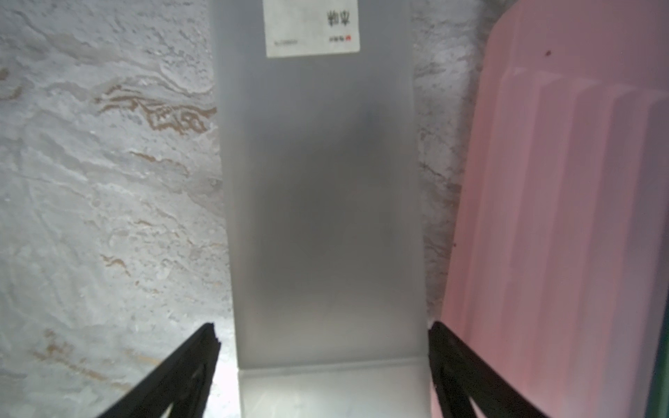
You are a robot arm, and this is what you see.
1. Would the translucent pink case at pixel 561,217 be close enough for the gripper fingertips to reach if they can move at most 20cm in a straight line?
Yes
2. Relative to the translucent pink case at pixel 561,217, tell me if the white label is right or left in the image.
left
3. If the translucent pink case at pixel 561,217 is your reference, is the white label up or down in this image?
up
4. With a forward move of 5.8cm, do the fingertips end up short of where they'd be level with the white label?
No
